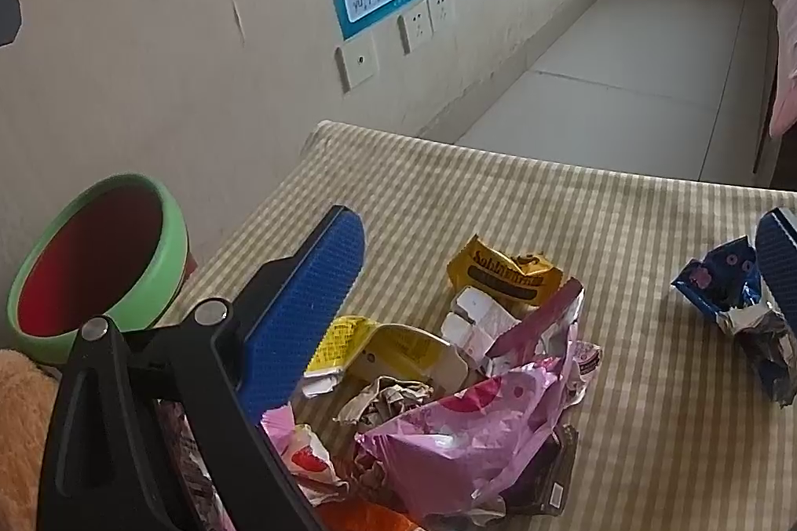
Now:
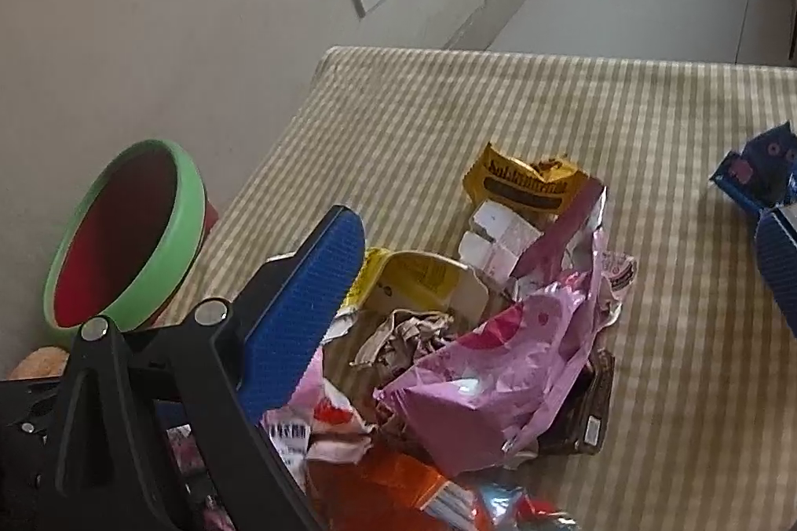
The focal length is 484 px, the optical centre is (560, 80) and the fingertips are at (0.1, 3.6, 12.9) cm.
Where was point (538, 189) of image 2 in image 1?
[517, 281]
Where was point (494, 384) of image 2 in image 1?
[470, 441]
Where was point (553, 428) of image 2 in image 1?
[518, 486]
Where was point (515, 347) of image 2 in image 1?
[490, 413]
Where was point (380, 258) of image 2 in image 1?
[368, 327]
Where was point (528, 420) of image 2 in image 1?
[496, 475]
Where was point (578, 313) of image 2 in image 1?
[549, 390]
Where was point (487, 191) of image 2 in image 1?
[470, 278]
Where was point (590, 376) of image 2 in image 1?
[556, 447]
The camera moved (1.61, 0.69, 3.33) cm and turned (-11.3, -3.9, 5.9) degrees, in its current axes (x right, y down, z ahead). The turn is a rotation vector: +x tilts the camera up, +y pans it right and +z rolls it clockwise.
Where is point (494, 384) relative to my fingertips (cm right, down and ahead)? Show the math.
Same point in image 1: (470, 441)
Lens distortion: too large to triangulate
Estimated depth ≈ 15.2 cm
Right of the camera ≈ -2.4 cm
Down from the camera ≈ 11.3 cm
Offset = (right, down, depth) - fingertips = (-2.4, 11.3, 15.2) - (0.1, 3.6, 12.9) = (-2.5, 7.7, 2.3) cm
Between the fingers? no
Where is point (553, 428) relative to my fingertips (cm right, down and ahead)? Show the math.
Same point in image 1: (518, 486)
Lens distortion: too large to triangulate
Estimated depth ≈ 16.7 cm
Right of the camera ≈ -0.3 cm
Down from the camera ≈ 14.9 cm
Offset = (right, down, depth) - fingertips = (-0.3, 14.9, 16.7) - (0.1, 3.6, 12.9) = (-0.4, 11.3, 3.8) cm
Between the fingers? no
